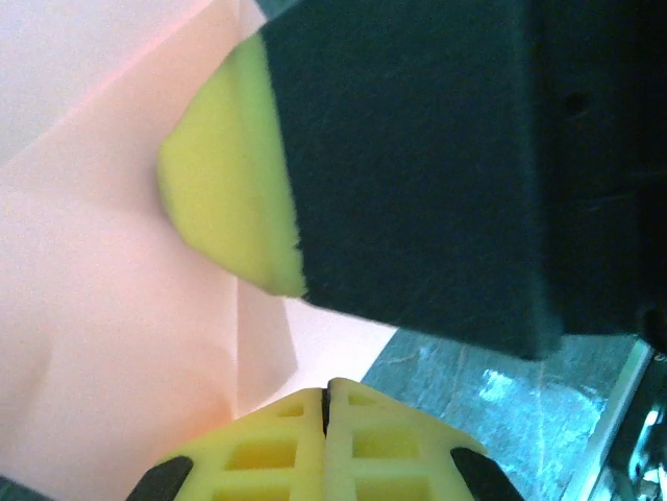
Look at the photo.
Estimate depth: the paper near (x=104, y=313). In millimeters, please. ~79 millimetres
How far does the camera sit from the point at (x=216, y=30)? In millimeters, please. ~86 millimetres
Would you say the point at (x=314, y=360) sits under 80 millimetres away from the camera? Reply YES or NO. NO
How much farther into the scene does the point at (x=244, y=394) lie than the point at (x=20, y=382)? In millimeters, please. ~26 millimetres
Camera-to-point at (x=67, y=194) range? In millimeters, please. ~73 millimetres
